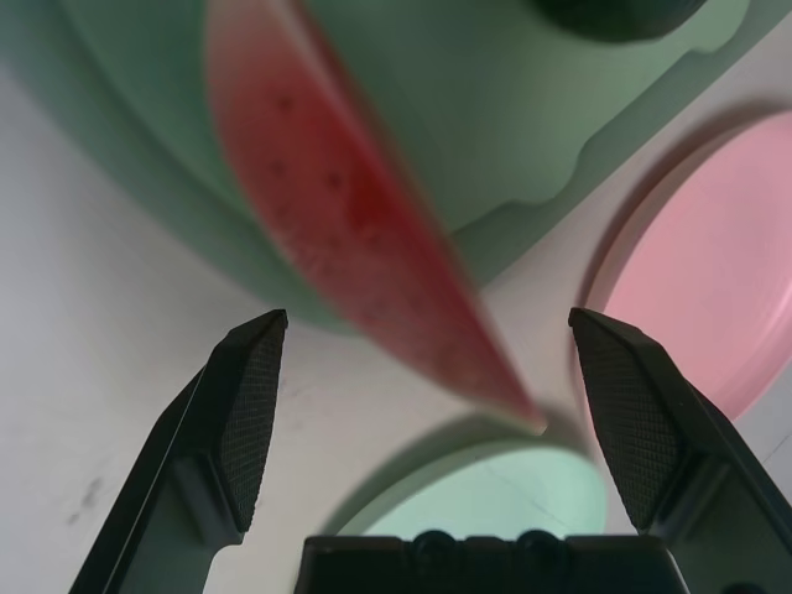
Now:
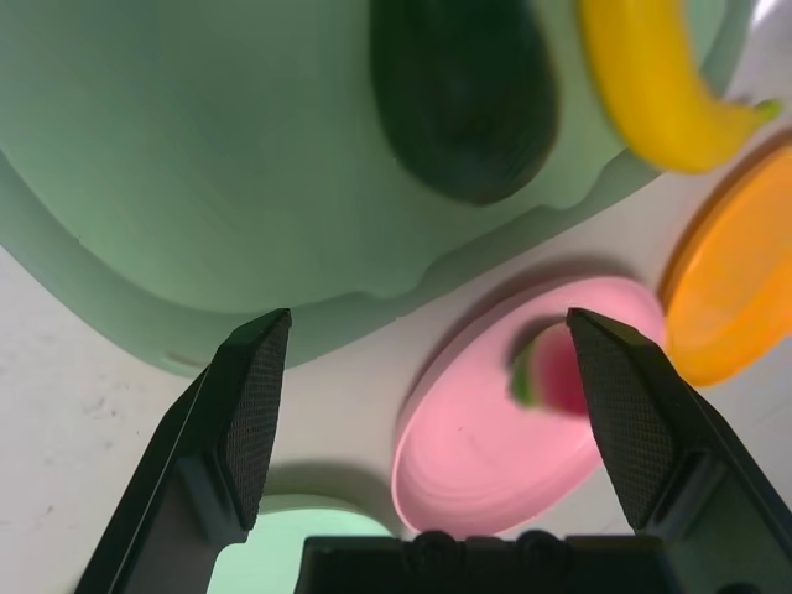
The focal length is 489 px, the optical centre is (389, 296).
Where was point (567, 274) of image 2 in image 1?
[728, 129]
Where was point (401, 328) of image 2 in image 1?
[563, 234]
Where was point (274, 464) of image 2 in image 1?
[459, 416]
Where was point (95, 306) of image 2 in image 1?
[259, 279]
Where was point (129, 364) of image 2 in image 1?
[302, 336]
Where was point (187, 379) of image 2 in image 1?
[361, 340]
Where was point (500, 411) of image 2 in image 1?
[680, 307]
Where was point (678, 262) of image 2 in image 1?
out of view
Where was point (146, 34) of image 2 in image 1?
out of view
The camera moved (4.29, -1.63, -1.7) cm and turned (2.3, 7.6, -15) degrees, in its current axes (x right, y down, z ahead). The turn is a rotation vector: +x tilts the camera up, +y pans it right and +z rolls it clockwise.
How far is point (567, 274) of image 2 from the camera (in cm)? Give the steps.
In image 1: (728, 129)
Lens distortion: small
Corrected for the turn = (728, 129) rotated by (-2.3, -7.6, 15) degrees = (663, 240)
Shift in x = 663 - 567 = 96 px
Pixels from centre = 663 - 389 = 274 px
Depth = (focal length * move right - pixels from centre * move ahead) / shift = (489 * 4.29 - 274 * (-1.7)) / 96 = (2097.81 - (-465.8)) / 96 = 2563.61 / 96 = 26.7 cm
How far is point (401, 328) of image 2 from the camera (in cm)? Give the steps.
In image 1: (563, 234)
Lens distortion: small
Corrected for the turn = (563, 234) rotated by (-2.3, -7.6, 15) degrees = (500, 293)
Shift in x = 500 - 401 = 99 px
Pixels from centre = 500 - 389 = 111 px
Depth = (focal length * move right - pixels from centre * move ahead) / shift = (489 * 4.29 - 111 * (-1.7)) / 99 = (2097.81 - (-188.7)) / 99 = 2286.51 / 99 = 23.1 cm
